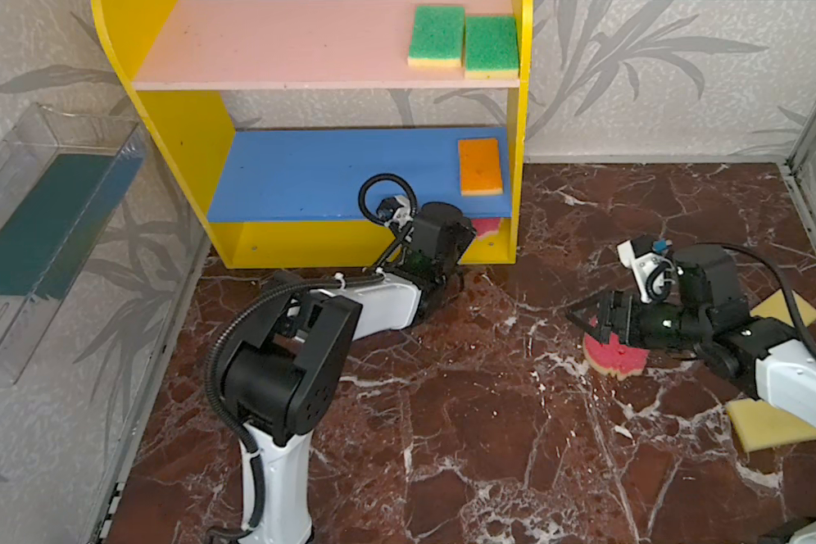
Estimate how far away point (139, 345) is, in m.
0.999
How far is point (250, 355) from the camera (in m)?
0.543
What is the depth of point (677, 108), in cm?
119.8
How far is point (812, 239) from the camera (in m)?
1.135
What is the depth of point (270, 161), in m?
1.032
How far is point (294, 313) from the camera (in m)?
0.593
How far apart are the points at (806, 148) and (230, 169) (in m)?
1.116
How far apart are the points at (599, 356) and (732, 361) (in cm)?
31.8
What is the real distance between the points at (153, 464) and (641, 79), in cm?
102.4
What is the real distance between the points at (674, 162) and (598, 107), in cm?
20.2
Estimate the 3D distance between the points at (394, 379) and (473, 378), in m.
0.124
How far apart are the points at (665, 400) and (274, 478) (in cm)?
59.3
